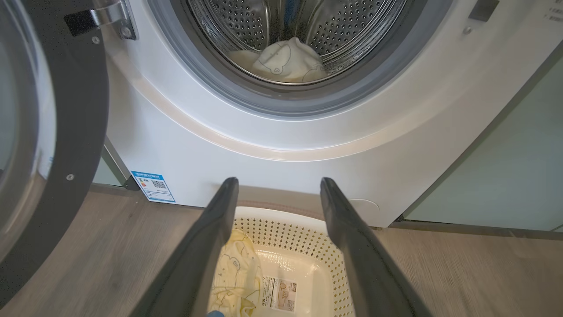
Give the depth of pixel (494,100) relative to the camera. Answer: roughly 26.2 cm
does the camera sit more than 9.9 cm from pixel (45,216)
(yes/no) Answer: yes
Depth estimate for pixel (111,287), please. Answer: roughly 43.0 cm
How far back from the lens is pixel (159,37)? Answer: roughly 26.2 cm
i need the depth for pixel (312,90) Answer: roughly 32.2 cm
What's the distance from my viewpoint to pixel (119,68)? Answer: roughly 28.1 cm
Need depth of pixel (370,62) from the camera. Answer: roughly 28.7 cm
